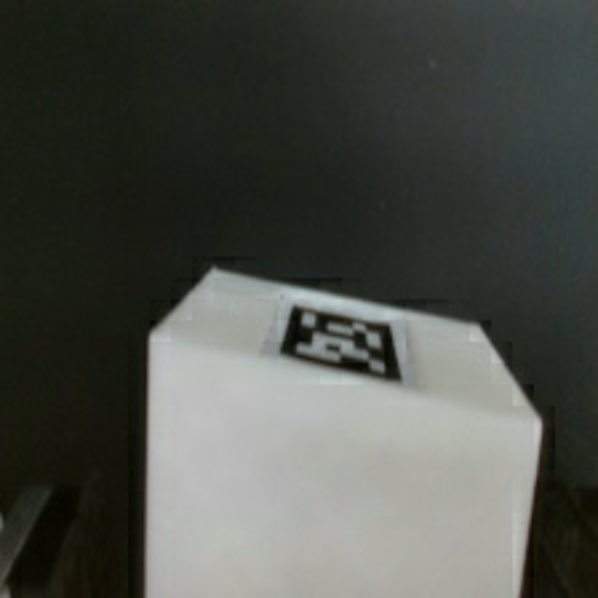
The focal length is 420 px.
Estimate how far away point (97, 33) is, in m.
0.091
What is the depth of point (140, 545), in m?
0.104
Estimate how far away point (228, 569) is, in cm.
7.0
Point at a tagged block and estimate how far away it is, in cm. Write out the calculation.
Pixel: (335, 455)
Edge pixels: (148, 432), (540, 432)
Size in pixels = 540 − 148 = 392 px
Actual size ≈ 6.0 cm
Depth = focal length × actual size ÷ size in pixels = 420 × 6.0 ÷ 392 = 6.4 cm
